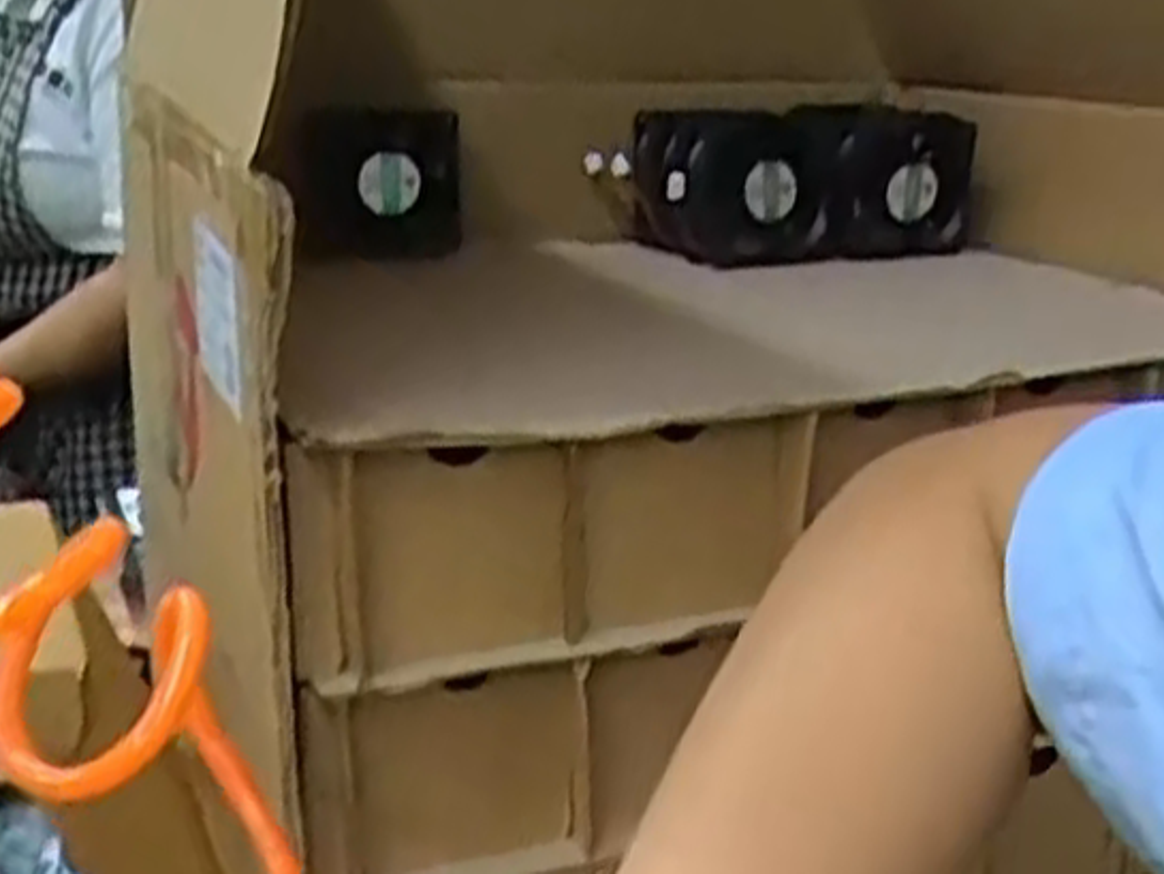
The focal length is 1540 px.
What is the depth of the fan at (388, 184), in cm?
68.1
